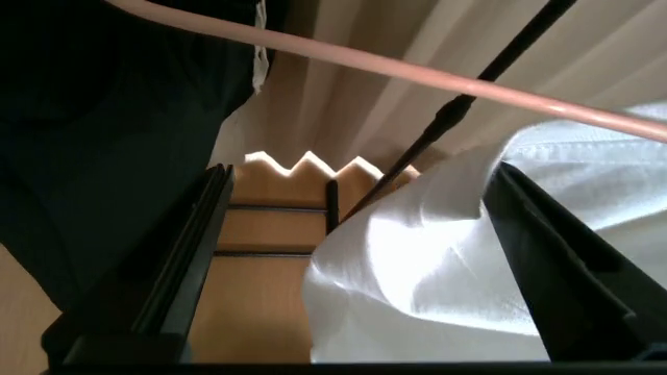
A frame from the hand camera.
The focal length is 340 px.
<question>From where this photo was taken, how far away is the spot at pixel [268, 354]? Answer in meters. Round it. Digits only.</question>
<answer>1.07</answer>
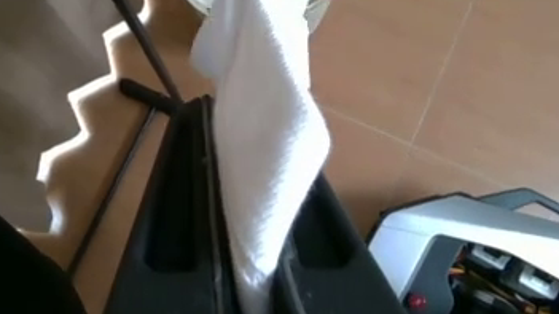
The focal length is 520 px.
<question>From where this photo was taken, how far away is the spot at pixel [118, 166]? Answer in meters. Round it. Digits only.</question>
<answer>1.29</answer>
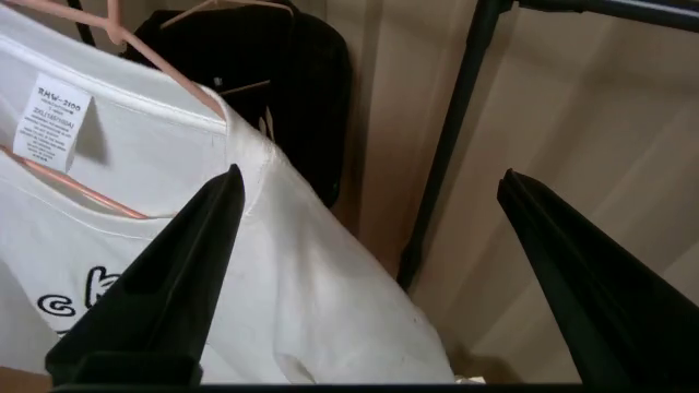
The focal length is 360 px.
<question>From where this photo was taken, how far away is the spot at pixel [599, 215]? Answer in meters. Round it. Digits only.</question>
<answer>0.62</answer>
